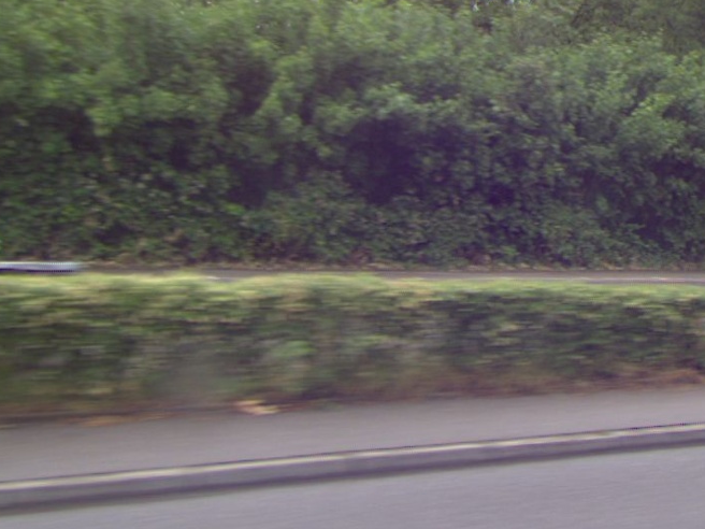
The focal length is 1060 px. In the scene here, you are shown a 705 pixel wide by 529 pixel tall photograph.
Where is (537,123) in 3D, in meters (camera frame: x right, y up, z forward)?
(4.95, 3.62, 27.82)

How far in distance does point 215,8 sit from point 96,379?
19.8 metres

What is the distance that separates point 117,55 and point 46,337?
17316mm

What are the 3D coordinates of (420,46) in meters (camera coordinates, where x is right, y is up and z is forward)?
(1.66, 5.00, 25.22)

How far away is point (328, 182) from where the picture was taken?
26.0m

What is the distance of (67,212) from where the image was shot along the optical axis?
2394 cm

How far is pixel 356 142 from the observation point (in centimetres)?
2707

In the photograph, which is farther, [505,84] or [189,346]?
[505,84]

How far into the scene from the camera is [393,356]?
340 inches

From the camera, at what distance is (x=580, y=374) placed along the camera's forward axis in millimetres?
9175

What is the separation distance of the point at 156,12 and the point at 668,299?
55.3 ft

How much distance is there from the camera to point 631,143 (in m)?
28.7

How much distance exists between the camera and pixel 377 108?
24644 millimetres

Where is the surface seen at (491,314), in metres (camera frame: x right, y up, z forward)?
(1.18, -0.40, 8.82)

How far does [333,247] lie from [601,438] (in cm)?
1885

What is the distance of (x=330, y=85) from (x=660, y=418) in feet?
62.1

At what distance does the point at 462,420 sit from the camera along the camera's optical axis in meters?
7.52

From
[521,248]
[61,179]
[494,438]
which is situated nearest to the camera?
[494,438]

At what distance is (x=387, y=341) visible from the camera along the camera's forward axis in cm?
866

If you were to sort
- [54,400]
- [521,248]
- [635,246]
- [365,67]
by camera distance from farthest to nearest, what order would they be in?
1. [635,246]
2. [521,248]
3. [365,67]
4. [54,400]

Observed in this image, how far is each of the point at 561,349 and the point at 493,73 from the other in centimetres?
1883
